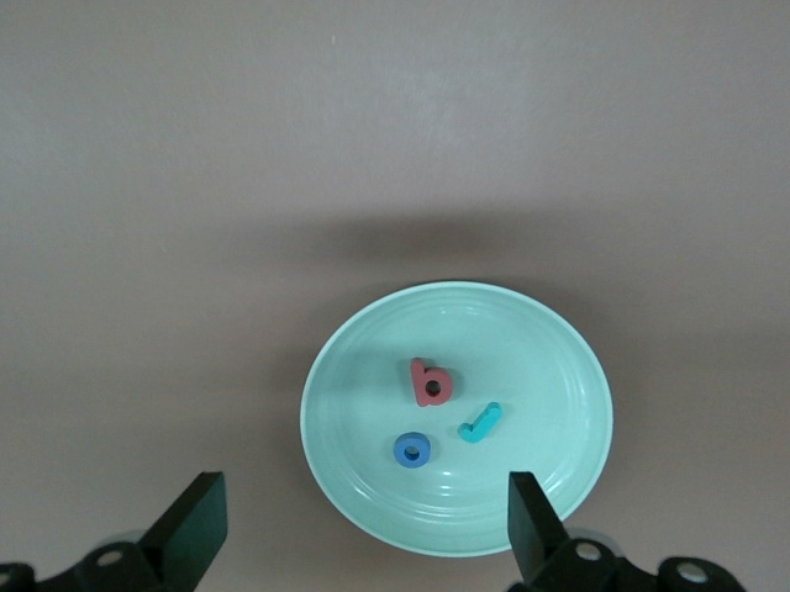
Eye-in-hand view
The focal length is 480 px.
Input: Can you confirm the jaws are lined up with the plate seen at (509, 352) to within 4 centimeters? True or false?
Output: false
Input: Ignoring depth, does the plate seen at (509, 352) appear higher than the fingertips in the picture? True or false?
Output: true
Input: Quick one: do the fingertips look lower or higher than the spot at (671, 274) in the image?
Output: lower
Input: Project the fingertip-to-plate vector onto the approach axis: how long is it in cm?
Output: 15
